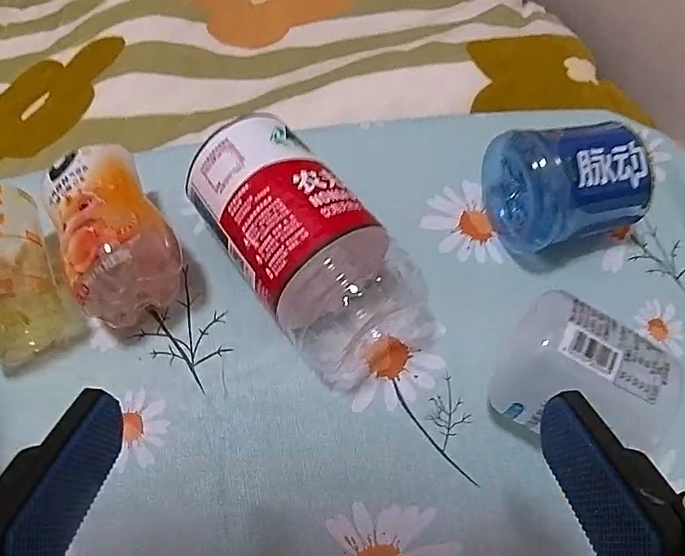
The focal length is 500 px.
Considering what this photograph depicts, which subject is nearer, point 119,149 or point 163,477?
point 163,477

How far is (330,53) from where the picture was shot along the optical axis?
24.93 inches

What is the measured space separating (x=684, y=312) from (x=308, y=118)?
375 mm

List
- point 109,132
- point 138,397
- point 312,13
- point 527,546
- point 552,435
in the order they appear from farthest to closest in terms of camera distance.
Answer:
point 312,13 → point 109,132 → point 138,397 → point 527,546 → point 552,435

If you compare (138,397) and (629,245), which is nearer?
(138,397)

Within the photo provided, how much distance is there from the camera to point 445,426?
8.81 inches

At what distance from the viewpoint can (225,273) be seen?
26.1 cm

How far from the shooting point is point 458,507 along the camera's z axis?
0.670 feet

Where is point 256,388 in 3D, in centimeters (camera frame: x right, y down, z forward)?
(-4.0, 5.3, 23.1)

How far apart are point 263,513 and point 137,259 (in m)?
0.125

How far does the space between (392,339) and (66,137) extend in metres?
0.507

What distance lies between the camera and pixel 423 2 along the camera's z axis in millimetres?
703

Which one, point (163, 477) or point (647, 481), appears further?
point (163, 477)

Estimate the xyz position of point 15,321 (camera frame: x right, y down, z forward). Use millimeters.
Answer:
(-161, 24, 208)

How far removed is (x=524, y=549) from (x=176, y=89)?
60.2 centimetres

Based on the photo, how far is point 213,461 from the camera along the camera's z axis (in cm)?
21.2

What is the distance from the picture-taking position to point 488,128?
0.325 meters

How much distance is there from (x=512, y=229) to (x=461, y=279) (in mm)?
41

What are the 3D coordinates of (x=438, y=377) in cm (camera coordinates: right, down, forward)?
(4.7, 4.8, 23.7)

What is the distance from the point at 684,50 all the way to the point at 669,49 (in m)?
0.034

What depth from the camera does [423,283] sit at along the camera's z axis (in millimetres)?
262

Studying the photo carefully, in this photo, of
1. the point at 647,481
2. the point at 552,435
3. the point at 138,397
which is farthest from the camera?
the point at 138,397

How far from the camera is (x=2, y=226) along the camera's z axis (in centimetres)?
21.0
